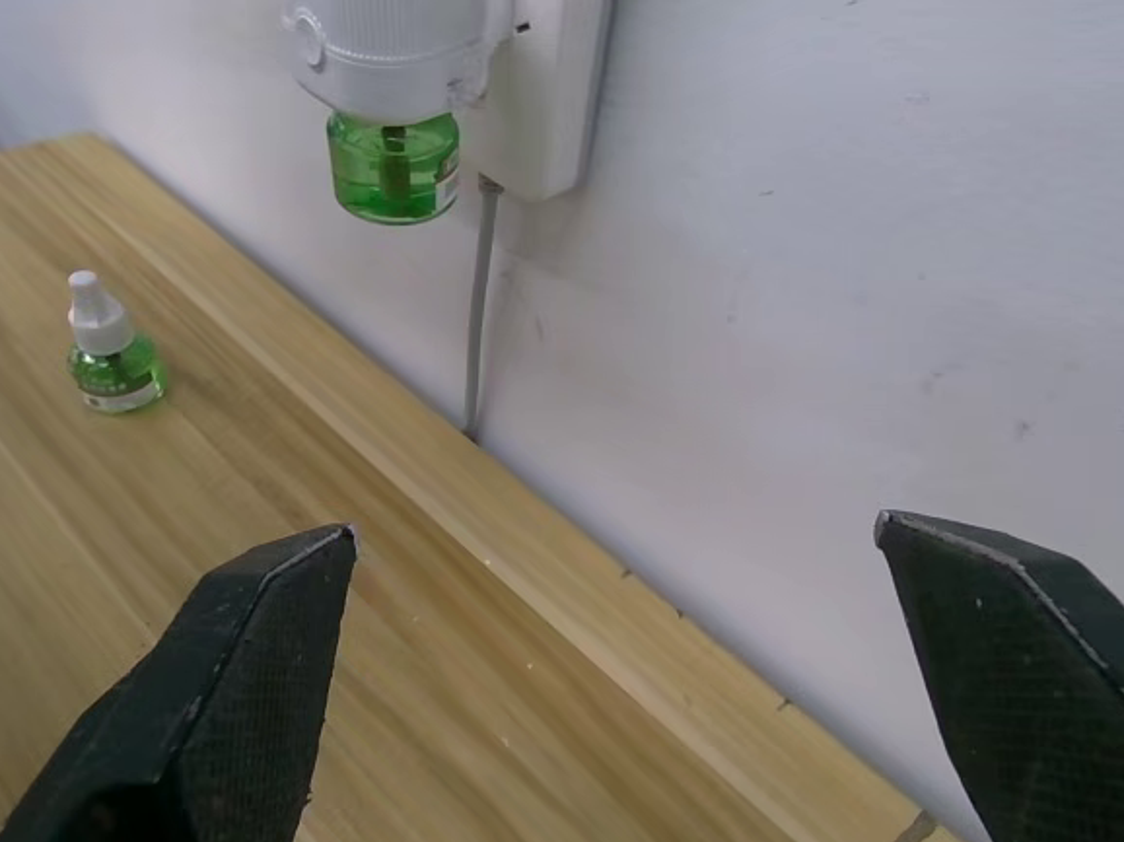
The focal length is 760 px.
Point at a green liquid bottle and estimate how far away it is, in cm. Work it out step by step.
Pixel: (393, 174)
Opposite edges: (333, 169), (457, 169)
Size in the image = 457 - 333 = 124 px
Physical size ~ 4.0 cm
Depth = focal length * physical size / size in the image = 760 * 4.0 / 124 = 24.5 cm
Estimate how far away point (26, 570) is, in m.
0.34
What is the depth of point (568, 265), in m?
0.32
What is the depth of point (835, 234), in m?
0.24
